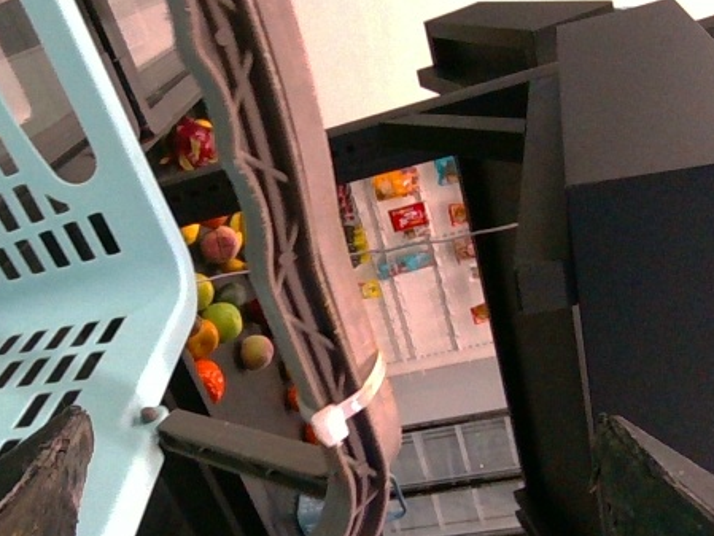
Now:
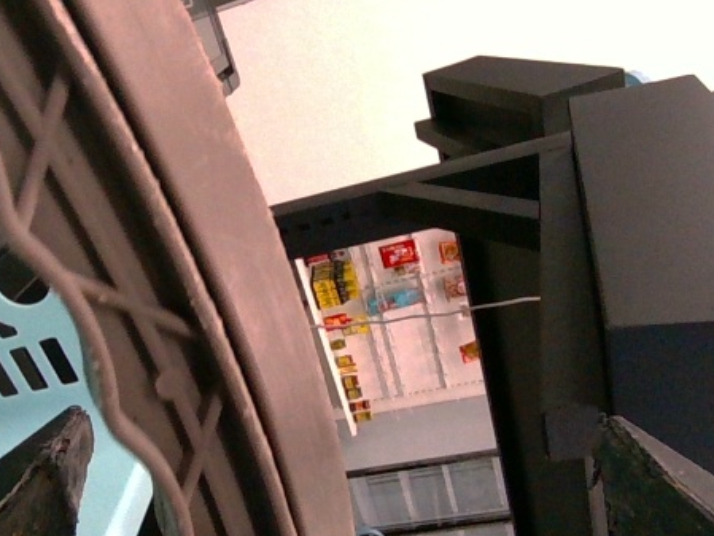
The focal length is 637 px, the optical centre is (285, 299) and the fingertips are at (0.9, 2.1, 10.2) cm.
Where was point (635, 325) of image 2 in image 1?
[589, 182]
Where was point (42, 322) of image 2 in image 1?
[90, 198]
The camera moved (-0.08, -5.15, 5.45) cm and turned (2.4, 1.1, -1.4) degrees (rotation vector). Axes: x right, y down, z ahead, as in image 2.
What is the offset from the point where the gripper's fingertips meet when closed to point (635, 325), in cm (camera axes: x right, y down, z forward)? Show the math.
Same point in image 1: (589, 182)
Lens distortion: small
With the camera's turn undone = (589, 182) rotated by (-2.4, -1.1, 1.4) degrees = (575, 217)
Disparity in y = 217 - 325 = -108 px
Pixels from centre = 217 - 299 = -82 px
Depth = (focal length * move down - pixels from centre * move ahead) / disparity = (637 * (-5.15) - (-82) * 5.45) / (-108) = (-3280.55 - (-446.9)) / (-108) = -2833.65 / (-108) = 26.2 cm
Right of the camera = (x - centre x) * depth / focal length = (635 - 285) * 26.2 / 637 = 14.4 cm
Down from the camera = (y - centre y) * depth / focal length = (325 - 299) * 26.2 / 637 = 1.1 cm
Offset = (right, down, depth) - fingertips = (14.4, 1.1, 26.2) - (0.9, 2.1, 10.2) = (13.5, -1.0, 16.0) cm
Between the fingers? no
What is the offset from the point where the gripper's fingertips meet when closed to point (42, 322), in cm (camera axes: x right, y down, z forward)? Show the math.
Same point in image 1: (90, 198)
Lens distortion: small
With the camera's turn undone = (90, 198) rotated by (-2.4, -1.1, 1.4) degrees = (80, 220)
Disparity in y = 220 - 322 = -102 px
Pixels from centre = 220 - 299 = -79 px
Depth = (focal length * move down - pixels from centre * move ahead) / disparity = (637 * (-5.15) - (-79) * 5.45) / (-102) = (-3280.55 - (-430.55)) / (-102) = -2850 / (-102) = 27.9 cm
Right of the camera = (x - centre x) * depth / focal length = (42 - 285) * 27.9 / 637 = -10.6 cm
Down from the camera = (y - centre y) * depth / focal length = (322 - 299) * 27.9 / 637 = 1.0 cm
Offset = (right, down, depth) - fingertips = (-10.6, 1.0, 27.9) - (0.9, 2.1, 10.2) = (-11.5, -1.1, 17.7) cm
Between the fingers? no
